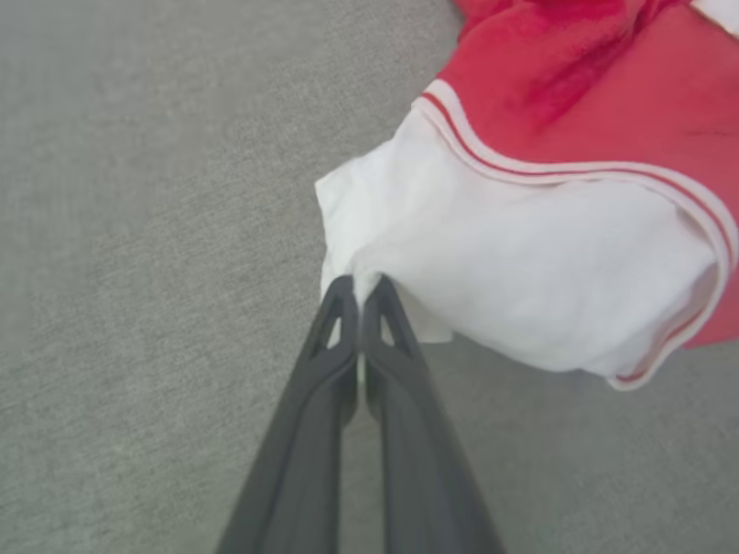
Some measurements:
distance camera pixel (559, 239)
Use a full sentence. Relative to the camera, pixel (559, 239) sits at a depth of 0.117 m.
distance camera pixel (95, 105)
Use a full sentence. Relative to the camera, pixel (95, 105) sits at a depth of 0.215 m.
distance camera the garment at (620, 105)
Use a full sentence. Relative to the camera, the garment at (620, 105) sits at a depth of 0.171 m.
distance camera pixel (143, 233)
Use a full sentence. Relative to the camera, pixel (143, 233) sits at a depth of 0.188 m.
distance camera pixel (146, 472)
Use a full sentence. Relative to the camera, pixel (146, 472) sits at a depth of 0.161 m.
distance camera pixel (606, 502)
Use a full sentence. Relative to the camera, pixel (606, 502) sits at a depth of 0.162 m.
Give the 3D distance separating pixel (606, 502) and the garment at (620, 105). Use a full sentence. The distance separating pixel (606, 502) and the garment at (620, 105) is roughly 0.150 m.
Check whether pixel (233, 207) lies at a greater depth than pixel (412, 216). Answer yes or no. Yes
